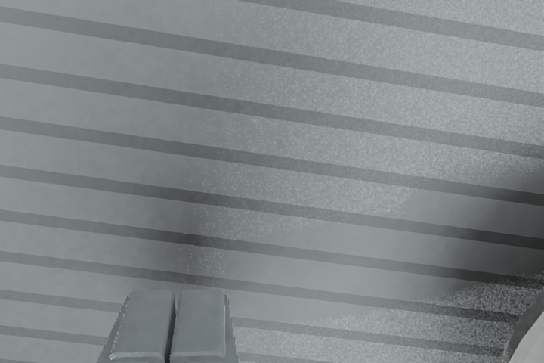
> How far is the point at (97, 249) from where the fingertips are, in centimeters? A rough figure will do. Reply in plain English.
Distance from the fingertips to the point at (97, 249): 3 centimeters.
> Tell me the sideways distance I'd have to cover to line up with the point at (37, 312). (in centimeters) A rough figure will do. Reply in plain English.
Measured sideways from the fingers, the position of the point at (37, 312) is 4 centimeters to the left.
> Where along the depth axis is the point at (37, 312), counting from the camera, in centimeters? A rough figure will do. Reply in plain English.
The picture puts the point at (37, 312) at a depth of 11 centimeters.
